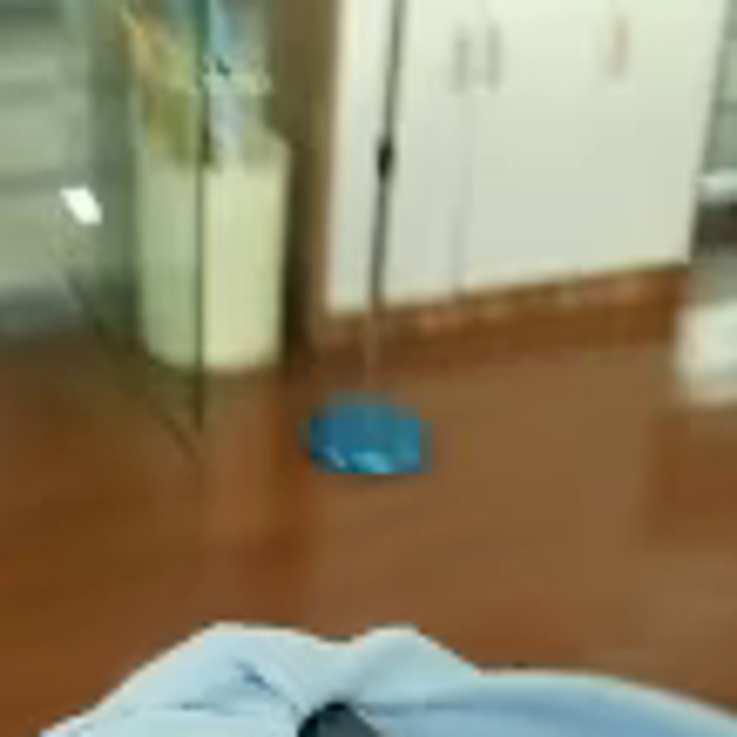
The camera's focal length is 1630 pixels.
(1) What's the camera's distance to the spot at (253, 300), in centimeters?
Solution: 283.0 cm
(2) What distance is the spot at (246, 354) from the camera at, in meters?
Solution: 2.861 m
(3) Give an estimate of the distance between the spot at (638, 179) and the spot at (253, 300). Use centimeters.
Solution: 85.0 cm
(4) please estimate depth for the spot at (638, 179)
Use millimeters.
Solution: 3204 mm
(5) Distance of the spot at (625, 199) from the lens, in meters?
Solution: 3.209 m
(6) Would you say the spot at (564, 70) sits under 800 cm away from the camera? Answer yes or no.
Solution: yes
